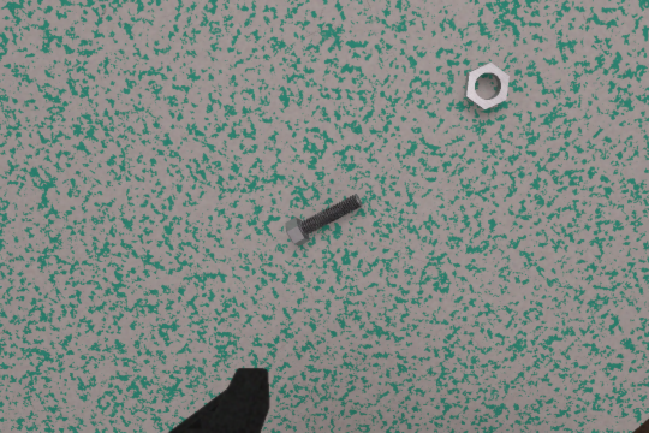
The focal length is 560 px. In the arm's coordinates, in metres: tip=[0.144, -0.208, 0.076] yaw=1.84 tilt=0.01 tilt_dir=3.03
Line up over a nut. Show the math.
Nut: at (500, 89)
Where the gripper would land: (427, 219)
Error right in the picture: about 0.033 m
Error up in the picture: about 0.067 m
Picture right, in the arm's axes = (cos(yaw), sin(yaw)) = (cos(1.84), sin(1.84)) = (-0.266, 0.964)
Picture up, in the arm's axes = (-sin(yaw), cos(yaw)) = (-0.964, -0.266)
Move = error right * picture right + error up * picture up = 0.033 * (-0.266, 0.964) + 0.067 * (-0.964, -0.266) = (-0.073, 0.014) m
Goal = tip + move = (0.144, -0.208) + (-0.073, 0.014) = (0.071, -0.194) m
Length of the move = sqrt((-0.073)^2 + 0.014^2) = 0.074 m
Lined up to begin with (within 0.02 m)? 0.074 >= 0.02, so no
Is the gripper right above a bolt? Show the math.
Bolt: at (320, 219)
Where the gripper would land: (427, 219)
Error right in the picture: about -0.056 m
Error up in the picture: about 0.002 m
Picture right, in the arm's axes = (cos(yaw), sin(yaw)) = (cos(1.84), sin(1.84)) = (-0.266, 0.964)
Picture up, in the arm's axes = (-sin(yaw), cos(yaw)) = (-0.964, -0.266)
Move = error right * picture right + error up * picture up = -0.056 * (-0.266, 0.964) + 0.002 * (-0.964, -0.266) = (0.013, -0.055) m
Goal = tip + move = (0.144, -0.208) + (0.013, -0.055) = (0.157, -0.263) m
Length of the move = sqrt(0.013^2 + (-0.055)^2) = 0.057 m
Lined up (within 0.02 m)? 0.057 >= 0.02, so no
